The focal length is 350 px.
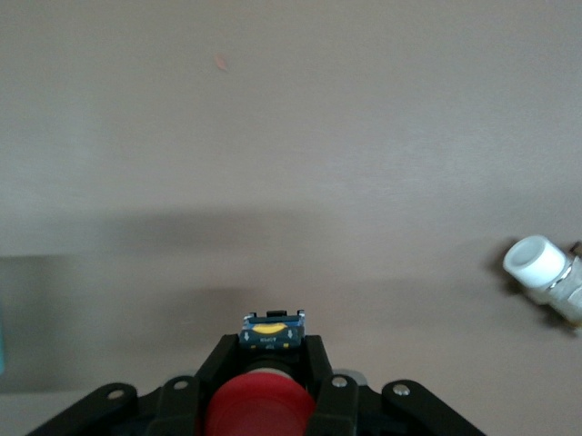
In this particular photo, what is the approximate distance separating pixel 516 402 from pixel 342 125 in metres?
0.264

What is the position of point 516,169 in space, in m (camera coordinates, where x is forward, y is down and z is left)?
(0.269, -0.041, -0.171)

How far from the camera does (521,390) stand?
0.283 meters

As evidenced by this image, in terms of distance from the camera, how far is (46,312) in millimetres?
276

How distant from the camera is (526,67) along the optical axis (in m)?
0.264

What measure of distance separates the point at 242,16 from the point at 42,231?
224 mm

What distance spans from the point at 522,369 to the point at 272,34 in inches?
12.91

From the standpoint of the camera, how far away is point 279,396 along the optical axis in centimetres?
11.0

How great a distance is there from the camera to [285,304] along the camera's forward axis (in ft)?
0.908

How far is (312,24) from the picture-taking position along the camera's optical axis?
0.261 meters

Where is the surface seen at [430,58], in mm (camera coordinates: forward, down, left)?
(263, -123, -103)

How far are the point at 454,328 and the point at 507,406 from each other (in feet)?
0.265

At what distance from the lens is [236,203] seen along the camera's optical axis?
0.270 metres

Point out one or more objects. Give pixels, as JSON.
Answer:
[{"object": "red button", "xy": [262, 410]}]

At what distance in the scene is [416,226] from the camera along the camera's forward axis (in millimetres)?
272
